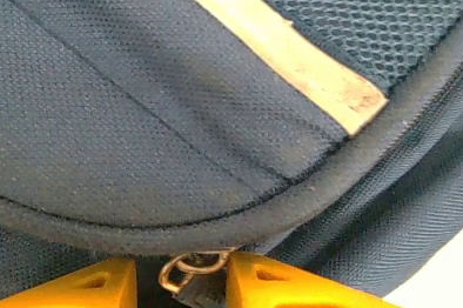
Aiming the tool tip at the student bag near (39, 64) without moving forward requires 0.021m left and 0.048m up.
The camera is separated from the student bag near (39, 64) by 0.069m.
